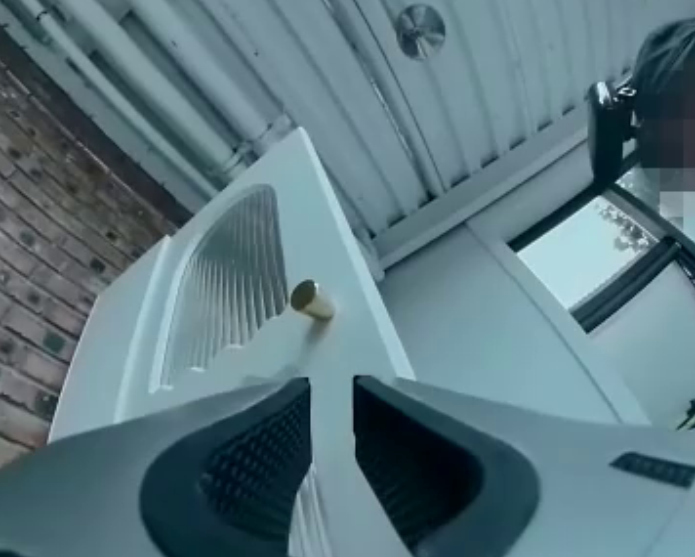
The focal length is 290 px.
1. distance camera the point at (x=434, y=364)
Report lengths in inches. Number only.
56.6
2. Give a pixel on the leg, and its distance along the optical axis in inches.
Can't see any leg
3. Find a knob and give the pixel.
(x=311, y=301)
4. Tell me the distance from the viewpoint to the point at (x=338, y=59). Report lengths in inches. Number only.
44.6
